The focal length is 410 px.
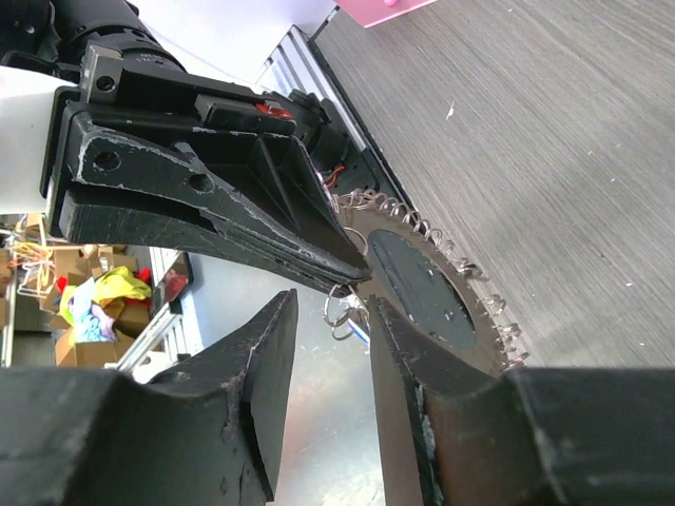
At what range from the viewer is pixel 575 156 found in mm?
392

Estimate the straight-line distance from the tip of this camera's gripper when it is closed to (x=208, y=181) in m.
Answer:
0.066

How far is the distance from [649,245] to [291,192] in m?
0.315

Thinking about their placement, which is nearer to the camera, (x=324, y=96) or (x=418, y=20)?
(x=418, y=20)

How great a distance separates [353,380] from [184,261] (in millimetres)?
471

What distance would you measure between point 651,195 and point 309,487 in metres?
0.499

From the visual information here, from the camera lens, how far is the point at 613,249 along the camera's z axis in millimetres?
357

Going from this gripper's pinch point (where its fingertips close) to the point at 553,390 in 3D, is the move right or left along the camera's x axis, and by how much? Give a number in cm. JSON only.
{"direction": "right", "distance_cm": 2.0}

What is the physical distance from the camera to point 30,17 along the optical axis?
0.553 ft

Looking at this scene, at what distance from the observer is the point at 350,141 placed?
0.583 metres

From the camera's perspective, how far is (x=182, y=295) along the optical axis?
2.732 feet

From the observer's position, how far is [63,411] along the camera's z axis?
3.2cm

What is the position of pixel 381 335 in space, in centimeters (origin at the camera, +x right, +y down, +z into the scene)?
(1.1, 2.1, 10.5)

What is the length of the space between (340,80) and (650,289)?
494mm

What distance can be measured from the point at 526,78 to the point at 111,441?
50.2cm

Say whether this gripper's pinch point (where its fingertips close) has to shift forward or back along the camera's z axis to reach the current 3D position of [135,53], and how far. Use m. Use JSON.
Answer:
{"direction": "forward", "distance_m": 0.037}

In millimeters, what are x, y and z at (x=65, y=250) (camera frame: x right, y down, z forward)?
(-2206, -18, 3303)

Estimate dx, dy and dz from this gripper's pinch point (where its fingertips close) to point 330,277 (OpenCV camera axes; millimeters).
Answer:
(-1, -7, 32)

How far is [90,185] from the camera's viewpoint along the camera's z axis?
15.3cm

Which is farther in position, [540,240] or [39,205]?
[540,240]

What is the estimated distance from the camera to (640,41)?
1.221 feet

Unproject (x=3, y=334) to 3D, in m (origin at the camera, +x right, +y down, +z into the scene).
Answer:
(-2.698, 0.661, 3.287)

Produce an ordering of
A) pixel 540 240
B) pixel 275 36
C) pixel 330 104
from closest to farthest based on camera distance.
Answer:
pixel 540 240, pixel 330 104, pixel 275 36

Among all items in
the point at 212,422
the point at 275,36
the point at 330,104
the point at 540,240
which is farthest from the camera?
the point at 275,36

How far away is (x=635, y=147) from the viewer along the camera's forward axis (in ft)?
1.180

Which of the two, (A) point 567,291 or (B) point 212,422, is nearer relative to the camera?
(B) point 212,422

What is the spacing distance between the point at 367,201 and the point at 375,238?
2.8cm
